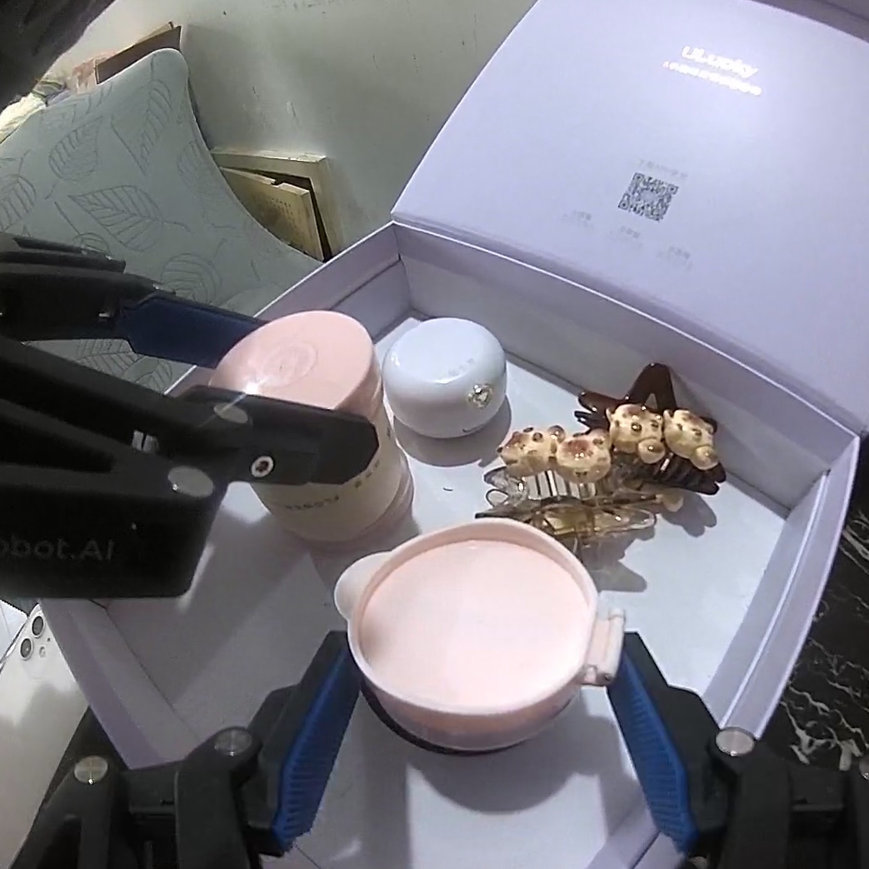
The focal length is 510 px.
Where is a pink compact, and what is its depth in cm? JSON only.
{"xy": [478, 639], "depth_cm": 11.6}
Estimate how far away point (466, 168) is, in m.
0.196
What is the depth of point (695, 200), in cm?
15.7
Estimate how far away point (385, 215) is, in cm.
63.4
